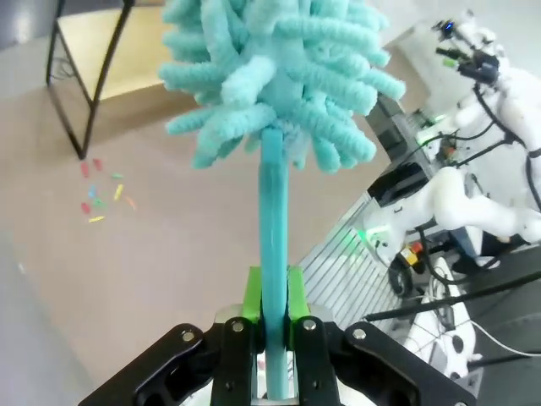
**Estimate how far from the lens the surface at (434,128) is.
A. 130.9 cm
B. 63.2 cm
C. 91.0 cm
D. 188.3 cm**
D.

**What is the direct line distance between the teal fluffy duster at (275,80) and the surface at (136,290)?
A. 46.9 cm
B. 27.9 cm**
A.

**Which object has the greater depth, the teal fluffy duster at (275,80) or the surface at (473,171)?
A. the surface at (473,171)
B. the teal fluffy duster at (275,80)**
A.

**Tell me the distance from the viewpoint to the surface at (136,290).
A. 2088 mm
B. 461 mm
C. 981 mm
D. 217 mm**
B.

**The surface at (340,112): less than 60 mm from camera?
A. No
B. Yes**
A.

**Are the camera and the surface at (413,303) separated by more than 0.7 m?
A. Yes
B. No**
A.

